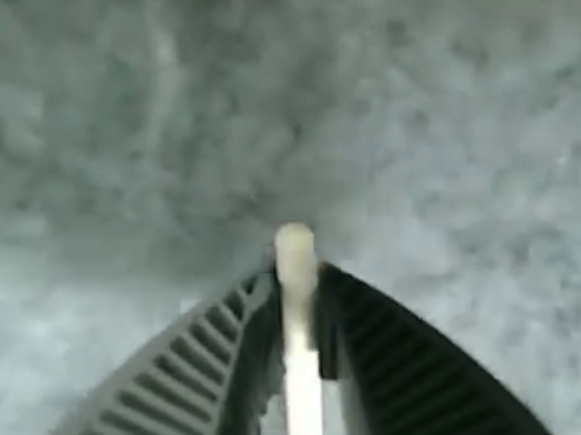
[INFO] deeper of the spot at 389,32 and the spot at 74,304: The spot at 74,304
[INFO] estimated depth of the spot at 102,409: 99 millimetres
[INFO] the spot at 111,160 depth estimate: 139 millimetres
[INFO] 3D distance between the spot at 389,32 and the spot at 102,409: 76 millimetres
[INFO] the spot at 19,299 camera distance: 152 millimetres
[INFO] the spot at 416,174 depth from viewpoint: 143 millimetres
[INFO] depth to the spot at 446,409: 97 millimetres
